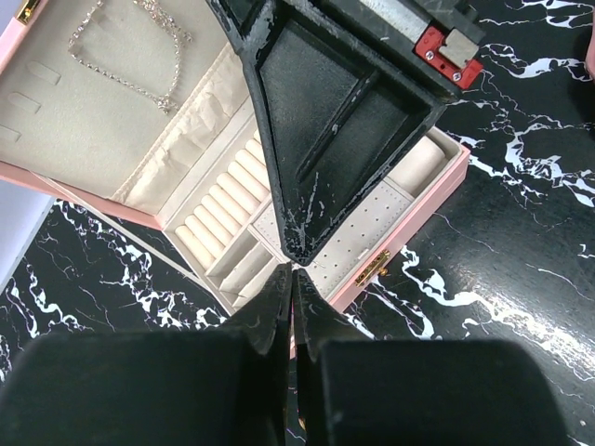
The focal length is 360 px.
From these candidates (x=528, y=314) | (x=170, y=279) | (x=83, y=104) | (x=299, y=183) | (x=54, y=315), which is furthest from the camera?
(x=54, y=315)

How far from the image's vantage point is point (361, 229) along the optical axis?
0.943ft

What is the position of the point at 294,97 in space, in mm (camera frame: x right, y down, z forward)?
(-2, -43, 119)

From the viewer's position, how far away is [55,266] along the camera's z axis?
1.715 ft

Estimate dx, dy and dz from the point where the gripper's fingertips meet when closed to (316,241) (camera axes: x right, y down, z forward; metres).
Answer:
(0.009, -0.013, -0.006)

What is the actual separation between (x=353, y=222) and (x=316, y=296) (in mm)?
191

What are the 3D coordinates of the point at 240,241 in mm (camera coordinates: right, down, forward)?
(-54, 14, 334)

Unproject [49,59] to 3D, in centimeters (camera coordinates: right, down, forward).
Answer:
(-16.2, -10.8, 23.3)

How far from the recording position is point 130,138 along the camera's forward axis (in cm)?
30.2

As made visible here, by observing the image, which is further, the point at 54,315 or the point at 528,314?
the point at 54,315

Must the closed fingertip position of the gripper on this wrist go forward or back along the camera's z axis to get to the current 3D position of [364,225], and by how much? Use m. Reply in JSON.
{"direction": "forward", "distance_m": 0.138}

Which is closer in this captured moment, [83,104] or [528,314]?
[83,104]

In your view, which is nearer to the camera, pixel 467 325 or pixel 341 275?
pixel 341 275

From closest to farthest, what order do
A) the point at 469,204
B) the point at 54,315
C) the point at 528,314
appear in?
1. the point at 528,314
2. the point at 469,204
3. the point at 54,315

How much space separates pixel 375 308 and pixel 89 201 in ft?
0.892

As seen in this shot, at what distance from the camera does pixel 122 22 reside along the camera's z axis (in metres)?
0.246

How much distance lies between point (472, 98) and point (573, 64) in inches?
3.30

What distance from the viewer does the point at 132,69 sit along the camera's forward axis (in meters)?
0.269

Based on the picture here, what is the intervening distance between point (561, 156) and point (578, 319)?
138mm

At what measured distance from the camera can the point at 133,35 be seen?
255 millimetres

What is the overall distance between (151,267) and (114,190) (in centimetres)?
16.2

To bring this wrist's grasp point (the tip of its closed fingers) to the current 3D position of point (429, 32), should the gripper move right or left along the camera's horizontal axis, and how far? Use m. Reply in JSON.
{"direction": "right", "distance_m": 0.038}

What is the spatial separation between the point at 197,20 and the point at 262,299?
0.843ft

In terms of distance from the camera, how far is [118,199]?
0.326 metres

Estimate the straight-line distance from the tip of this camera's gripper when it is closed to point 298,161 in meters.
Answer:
0.047

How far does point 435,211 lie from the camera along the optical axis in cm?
34.3

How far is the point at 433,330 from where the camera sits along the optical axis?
329 millimetres
